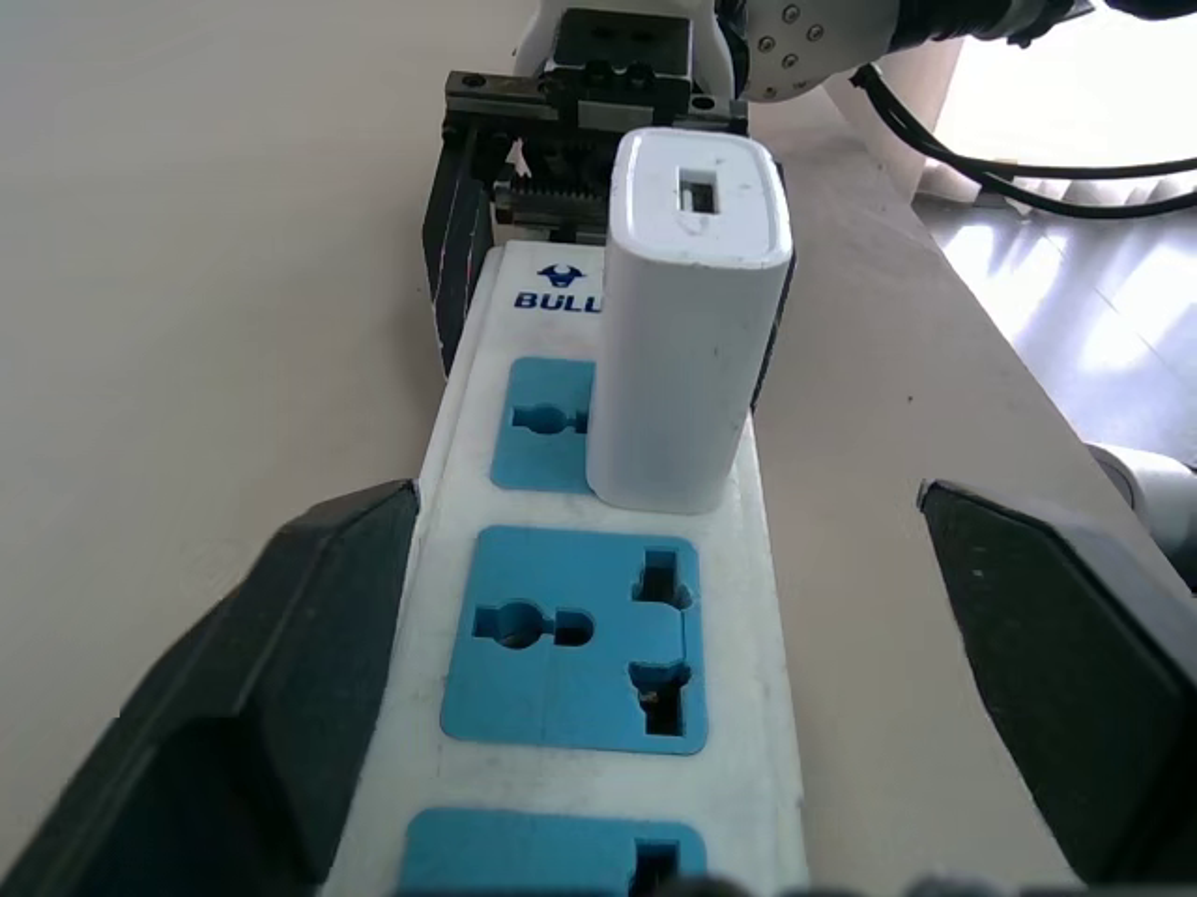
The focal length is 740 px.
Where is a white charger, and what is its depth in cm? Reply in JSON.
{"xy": [700, 243], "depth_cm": 9.5}
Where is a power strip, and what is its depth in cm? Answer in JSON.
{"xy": [591, 681], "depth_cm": 10.0}
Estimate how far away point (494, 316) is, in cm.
15.8
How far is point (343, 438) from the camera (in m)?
0.176
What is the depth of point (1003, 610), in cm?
8.3
